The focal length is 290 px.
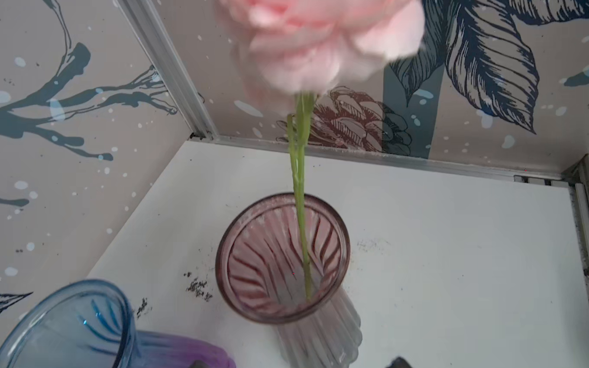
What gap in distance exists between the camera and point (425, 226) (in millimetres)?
427

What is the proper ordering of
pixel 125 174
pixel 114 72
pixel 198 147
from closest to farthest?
pixel 114 72 → pixel 125 174 → pixel 198 147

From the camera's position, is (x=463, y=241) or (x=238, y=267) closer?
(x=238, y=267)

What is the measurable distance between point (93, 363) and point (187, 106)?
544mm

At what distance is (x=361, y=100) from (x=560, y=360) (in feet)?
1.350

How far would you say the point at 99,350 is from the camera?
0.227 meters

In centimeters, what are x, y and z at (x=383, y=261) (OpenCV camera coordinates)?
(12.6, 10.3, 40.6)

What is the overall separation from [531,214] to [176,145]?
2.198ft

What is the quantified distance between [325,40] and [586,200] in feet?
1.724

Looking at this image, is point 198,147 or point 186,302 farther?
point 198,147

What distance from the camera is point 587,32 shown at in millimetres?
337

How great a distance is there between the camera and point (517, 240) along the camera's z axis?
0.386 meters

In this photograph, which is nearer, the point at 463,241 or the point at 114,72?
the point at 463,241

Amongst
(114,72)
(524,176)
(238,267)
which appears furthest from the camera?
(114,72)

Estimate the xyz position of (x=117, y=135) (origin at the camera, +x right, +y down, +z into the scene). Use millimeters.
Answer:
(-328, -82, 550)

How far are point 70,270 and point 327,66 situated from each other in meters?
0.586

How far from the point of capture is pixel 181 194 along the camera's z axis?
0.574 m

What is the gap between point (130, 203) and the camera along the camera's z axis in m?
0.584

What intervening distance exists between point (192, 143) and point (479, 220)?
56.7 centimetres

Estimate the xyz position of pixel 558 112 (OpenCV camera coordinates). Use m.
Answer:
(0.370, -0.092, 0.413)

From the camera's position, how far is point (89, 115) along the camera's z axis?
502mm

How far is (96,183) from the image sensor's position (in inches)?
20.59

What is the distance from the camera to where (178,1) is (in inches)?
19.93
